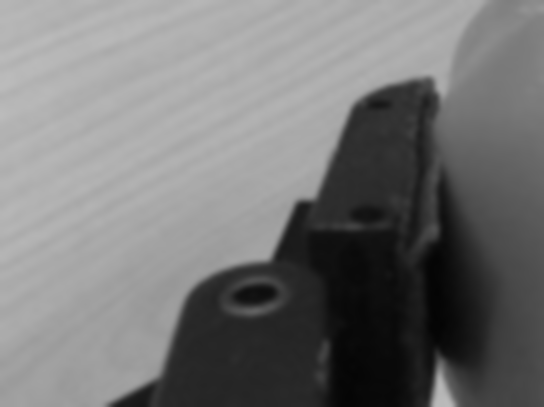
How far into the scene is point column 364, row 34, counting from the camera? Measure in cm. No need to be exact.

33

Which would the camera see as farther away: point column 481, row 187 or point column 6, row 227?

point column 6, row 227

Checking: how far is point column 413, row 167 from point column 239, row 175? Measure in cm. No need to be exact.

21

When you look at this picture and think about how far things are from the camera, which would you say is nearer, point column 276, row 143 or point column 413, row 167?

point column 413, row 167

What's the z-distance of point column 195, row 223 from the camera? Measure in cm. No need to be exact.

28

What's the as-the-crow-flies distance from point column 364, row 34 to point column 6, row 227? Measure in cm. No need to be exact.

13

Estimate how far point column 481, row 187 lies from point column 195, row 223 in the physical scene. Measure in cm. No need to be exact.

20

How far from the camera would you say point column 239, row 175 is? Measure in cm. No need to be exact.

29

